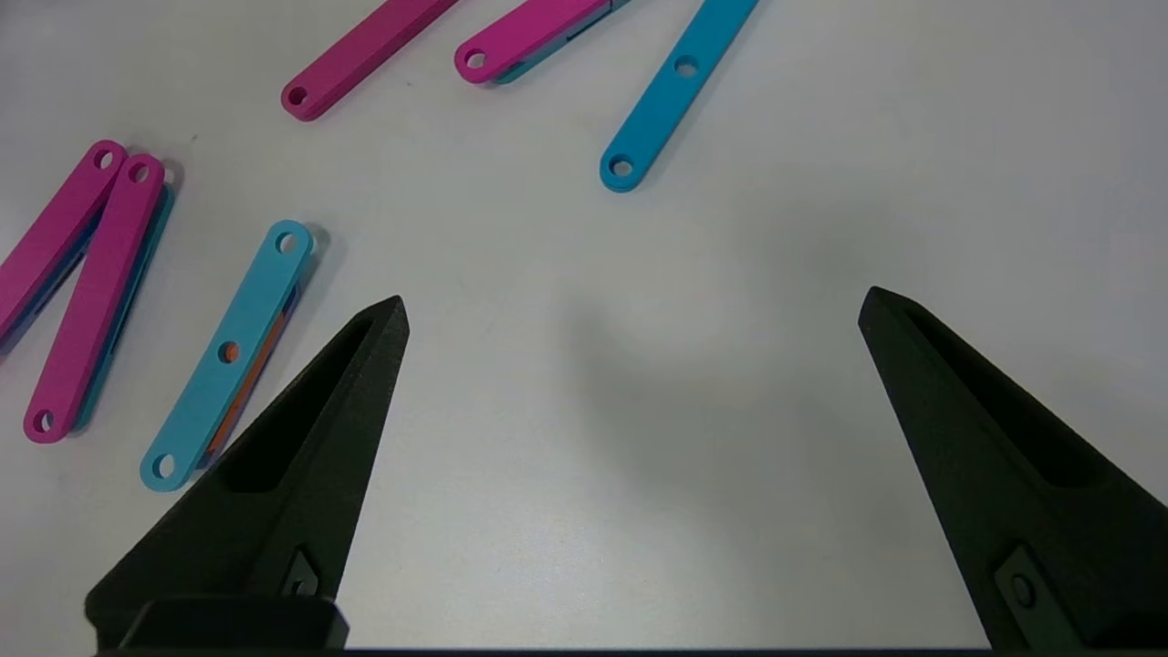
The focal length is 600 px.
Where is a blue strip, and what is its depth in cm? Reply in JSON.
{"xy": [675, 88], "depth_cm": 24.0}
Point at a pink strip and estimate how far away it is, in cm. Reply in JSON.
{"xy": [115, 245], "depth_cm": 25.4}
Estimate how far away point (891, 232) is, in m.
0.23
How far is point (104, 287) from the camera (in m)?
0.25
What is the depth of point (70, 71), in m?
0.29
